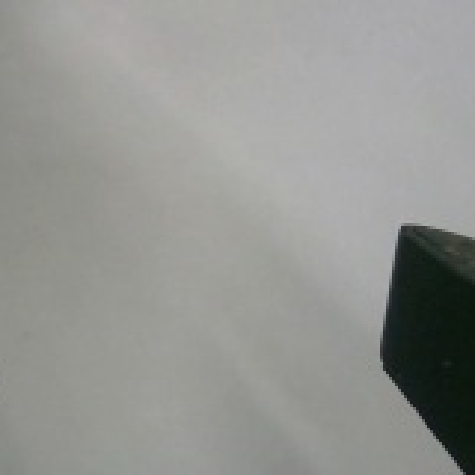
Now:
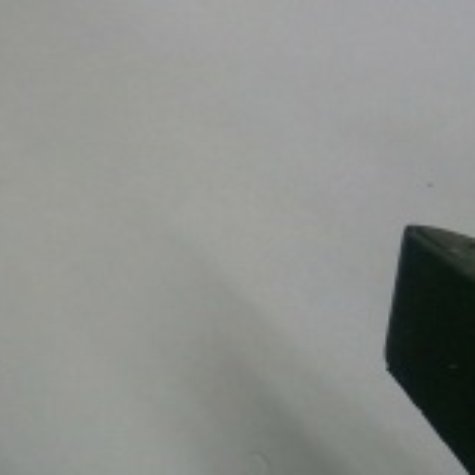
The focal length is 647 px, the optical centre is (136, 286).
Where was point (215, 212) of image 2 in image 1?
[233, 413]
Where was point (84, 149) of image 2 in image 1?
[107, 317]
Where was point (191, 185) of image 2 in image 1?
[211, 377]
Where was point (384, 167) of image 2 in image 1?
hidden
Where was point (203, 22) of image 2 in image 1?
[236, 173]
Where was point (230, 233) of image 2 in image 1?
[247, 441]
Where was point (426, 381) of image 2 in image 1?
on the gripper
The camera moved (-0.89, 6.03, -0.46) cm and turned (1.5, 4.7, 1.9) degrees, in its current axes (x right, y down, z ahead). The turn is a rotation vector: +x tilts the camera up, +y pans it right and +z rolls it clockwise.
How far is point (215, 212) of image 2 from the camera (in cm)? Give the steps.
In image 1: (233, 413)
Lens distortion: small
With the camera's turn undone = (233, 413) rotated by (-1.5, -4.7, -1.9) degrees = (184, 427)
Disparity in y = 427 - 212 = 215 px
Pixels from centre = 427 - 286 = 141 px
Depth = (focal length * move down - pixels from centre * move ahead) / disparity = (647 * 6.03 - 141 * (-0.46)) / 215 = (3901.41 - (-64.86)) / 215 = 3966.27 / 215 = 18.4 cm
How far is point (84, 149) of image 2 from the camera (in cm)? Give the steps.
In image 1: (107, 317)
Lens distortion: small
With the camera's turn undone = (107, 317) rotated by (-1.5, -4.7, -1.9) degrees = (55, 336)
Disparity in y = 336 - 149 = 187 px
Pixels from centre = 336 - 286 = 50 px
Depth = (focal length * move down - pixels from centre * move ahead) / disparity = (647 * 6.03 - 50 * (-0.46)) / 187 = (3901.41 - (-23)) / 187 = 3924.41 / 187 = 21.0 cm
